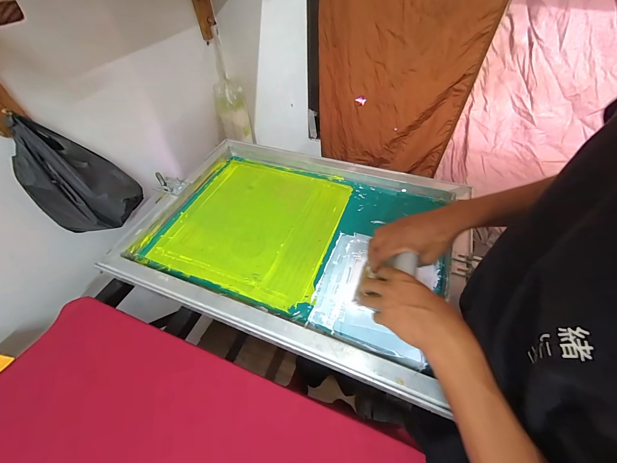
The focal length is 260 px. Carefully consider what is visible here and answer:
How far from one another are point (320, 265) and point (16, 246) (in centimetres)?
68.5

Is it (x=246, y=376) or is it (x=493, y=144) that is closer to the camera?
(x=246, y=376)

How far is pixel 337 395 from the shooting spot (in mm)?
554

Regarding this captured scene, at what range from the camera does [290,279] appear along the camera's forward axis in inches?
19.43

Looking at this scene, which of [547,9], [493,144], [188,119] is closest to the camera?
[547,9]

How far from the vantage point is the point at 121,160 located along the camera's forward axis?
25.62 inches

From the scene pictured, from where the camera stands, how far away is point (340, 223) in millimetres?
578

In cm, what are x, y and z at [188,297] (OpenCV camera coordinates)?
(-20.7, 11.3, 45.5)

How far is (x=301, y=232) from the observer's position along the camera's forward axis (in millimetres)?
572

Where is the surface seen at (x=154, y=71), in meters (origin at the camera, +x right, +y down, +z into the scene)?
(-0.397, -0.411, 0.678)

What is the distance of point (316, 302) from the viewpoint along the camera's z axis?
0.464m

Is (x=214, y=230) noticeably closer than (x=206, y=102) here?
Yes

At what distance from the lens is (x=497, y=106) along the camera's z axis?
594 mm

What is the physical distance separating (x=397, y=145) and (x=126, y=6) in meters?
0.711

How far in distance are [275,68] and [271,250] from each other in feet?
1.943

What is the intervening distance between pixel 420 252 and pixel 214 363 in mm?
352

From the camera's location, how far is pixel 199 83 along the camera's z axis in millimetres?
827

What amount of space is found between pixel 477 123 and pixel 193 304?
73.8cm

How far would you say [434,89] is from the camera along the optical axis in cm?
62.4

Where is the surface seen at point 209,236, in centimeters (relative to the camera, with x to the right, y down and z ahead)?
(-21.7, 1.1, 57.7)

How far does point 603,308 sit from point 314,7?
31.92 inches

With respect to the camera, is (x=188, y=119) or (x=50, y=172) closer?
(x=50, y=172)

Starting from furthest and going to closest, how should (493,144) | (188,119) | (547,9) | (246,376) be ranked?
(188,119) > (493,144) > (547,9) > (246,376)
